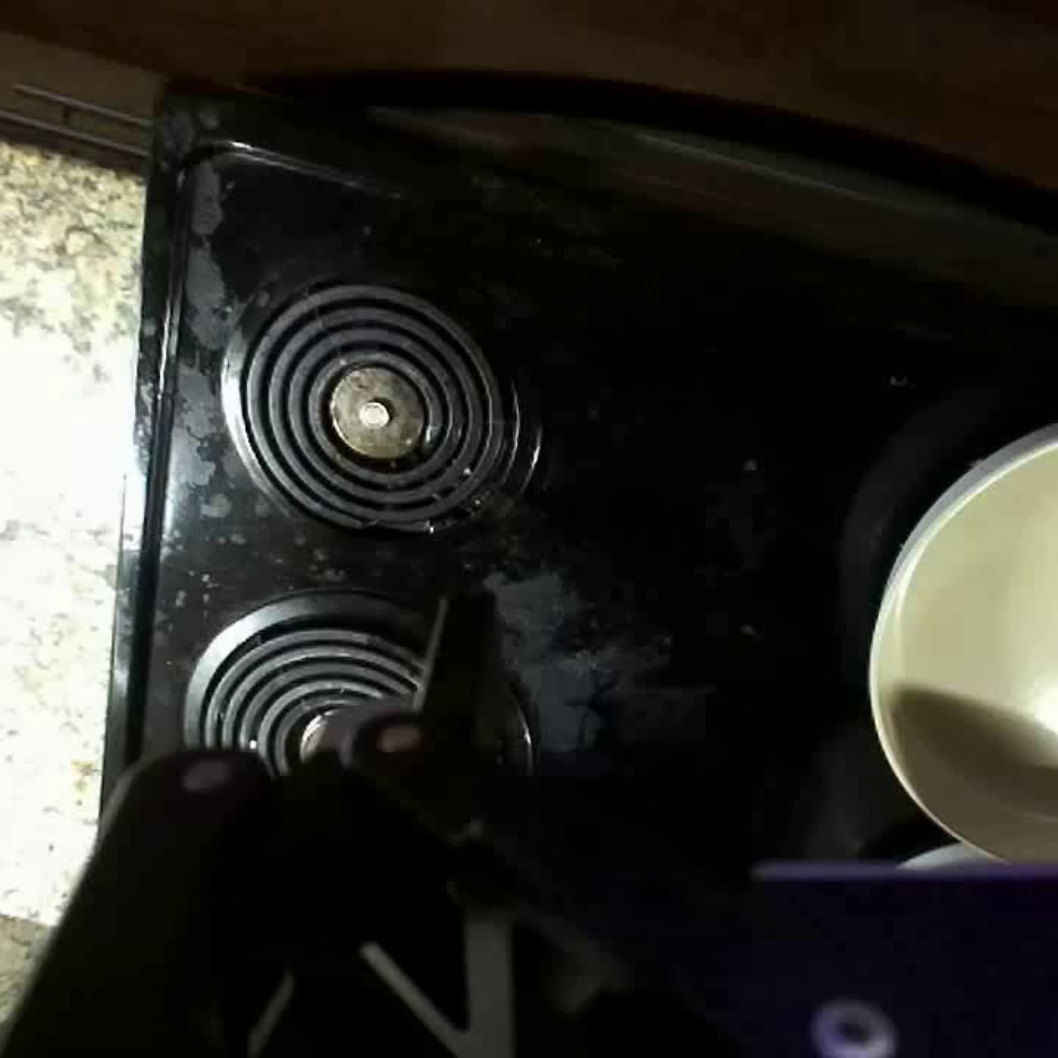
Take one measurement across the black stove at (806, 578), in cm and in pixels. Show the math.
Actual size ≈ 42.4 cm
Endpoints: (776, 852), (851, 173)
Apparent size = √((851 - 776)² + (852 - 173)²) = 683 px
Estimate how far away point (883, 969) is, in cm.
8.1
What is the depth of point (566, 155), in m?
0.578
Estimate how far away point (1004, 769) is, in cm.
65.2
